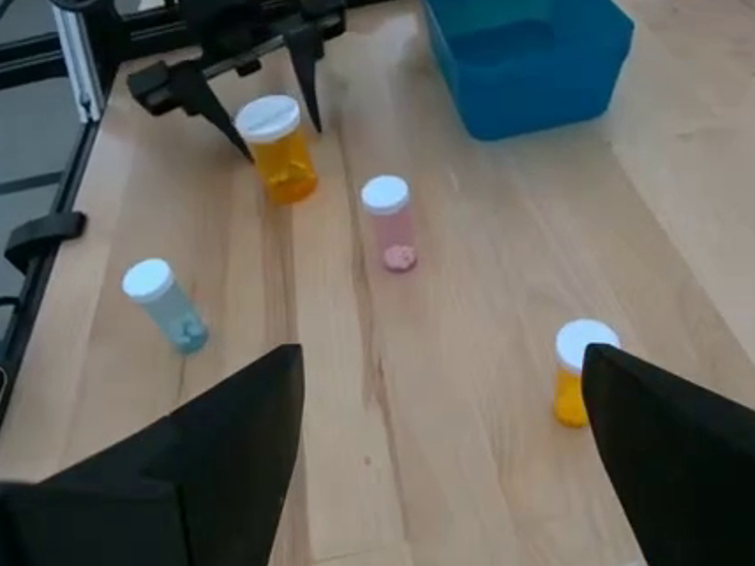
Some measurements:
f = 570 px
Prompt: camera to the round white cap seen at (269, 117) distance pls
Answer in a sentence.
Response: The camera is separated from the round white cap seen at (269, 117) by 385 mm.

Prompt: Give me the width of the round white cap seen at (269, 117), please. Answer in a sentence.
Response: The real width of the round white cap seen at (269, 117) is roughly 45 mm.

